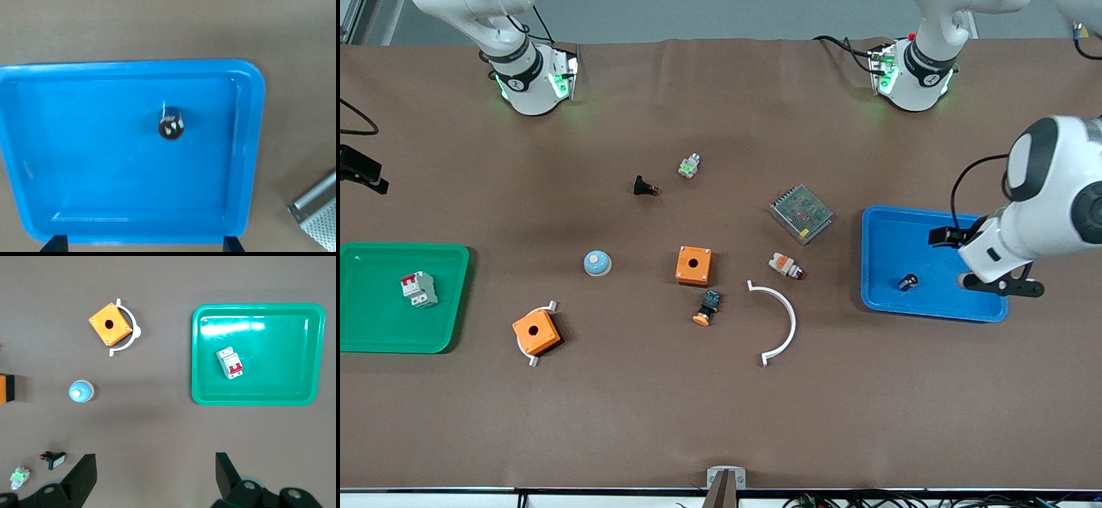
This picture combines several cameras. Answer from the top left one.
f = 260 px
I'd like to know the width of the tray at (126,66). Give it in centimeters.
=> 33.5 centimeters
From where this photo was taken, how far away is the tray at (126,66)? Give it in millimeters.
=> 298 millimeters
